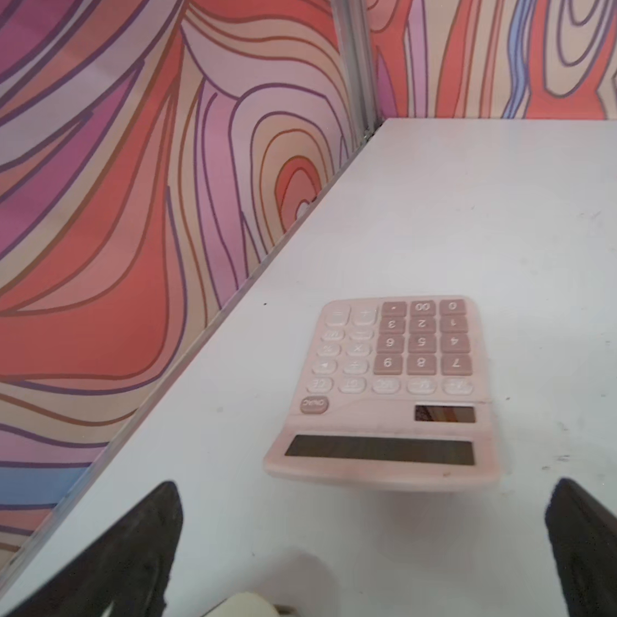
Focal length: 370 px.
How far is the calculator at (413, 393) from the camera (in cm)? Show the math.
True size ≈ 12.1 cm
Opposite edges: (293, 396), (489, 392)
Apparent size = sqrt((489 - 293)^2 + (396 - 392)^2) = 196 px
Distance = focal length * true size / apparent size = 370 * 12.1 / 196 = 22.8 cm
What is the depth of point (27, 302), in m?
0.257
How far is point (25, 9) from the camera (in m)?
0.228
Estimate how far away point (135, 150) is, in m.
0.301
